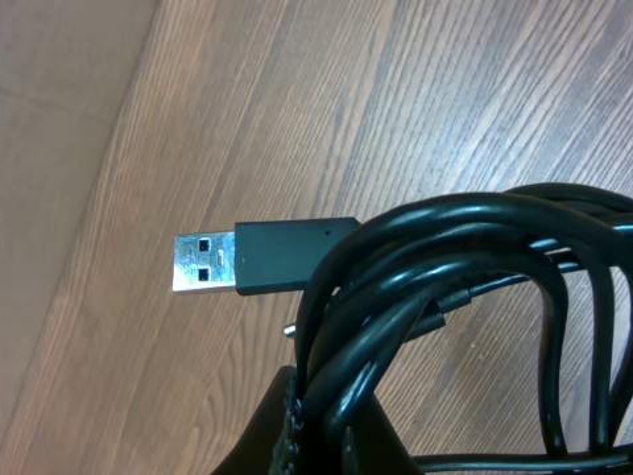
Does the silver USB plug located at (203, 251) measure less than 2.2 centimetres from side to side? Yes
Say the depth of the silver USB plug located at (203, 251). 3.3 inches
